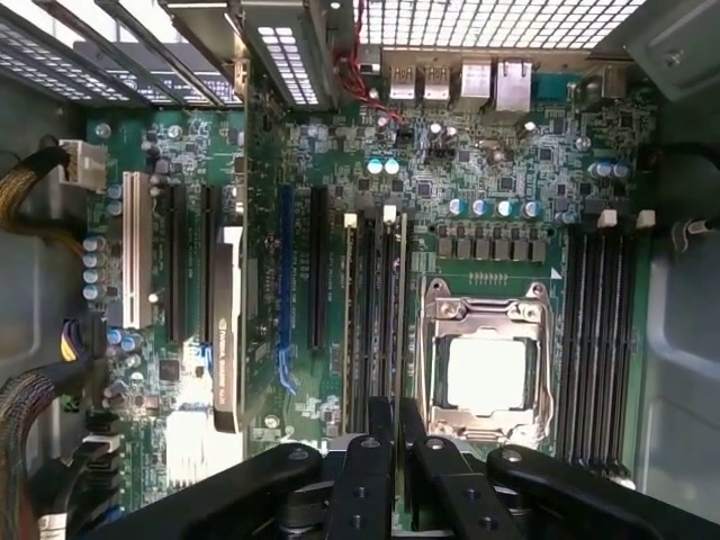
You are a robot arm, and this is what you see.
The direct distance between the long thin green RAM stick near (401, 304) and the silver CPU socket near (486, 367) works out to 2.3 inches.
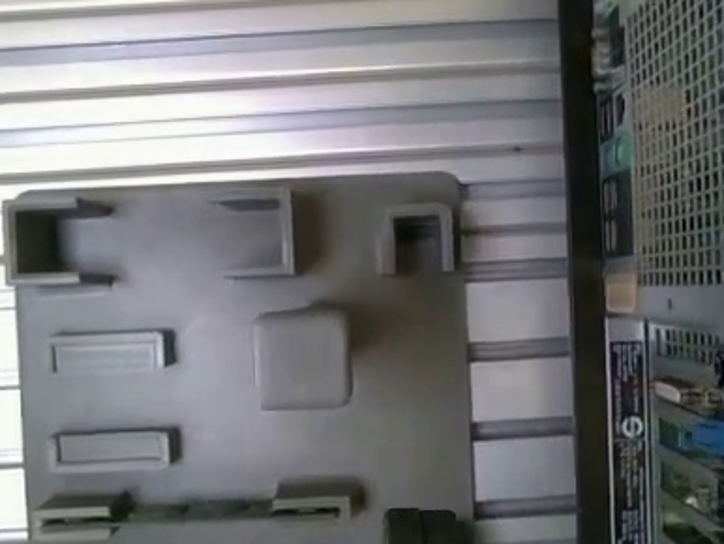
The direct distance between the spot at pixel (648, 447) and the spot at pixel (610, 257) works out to 3.6 inches.
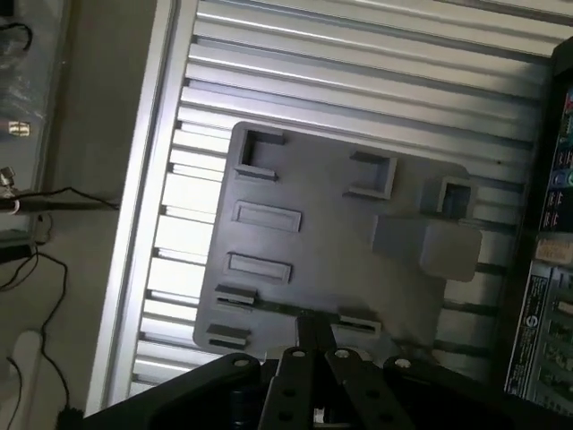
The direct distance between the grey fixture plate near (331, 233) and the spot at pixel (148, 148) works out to 7.4 inches.
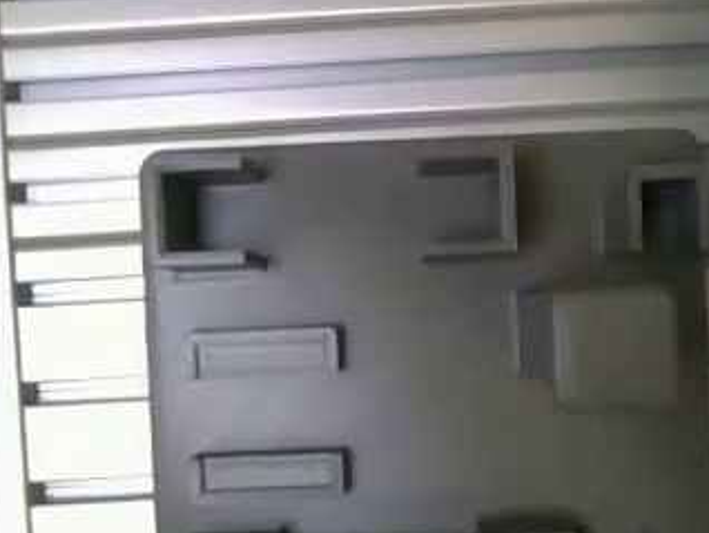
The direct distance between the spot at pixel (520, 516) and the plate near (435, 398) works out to 2.2 inches.
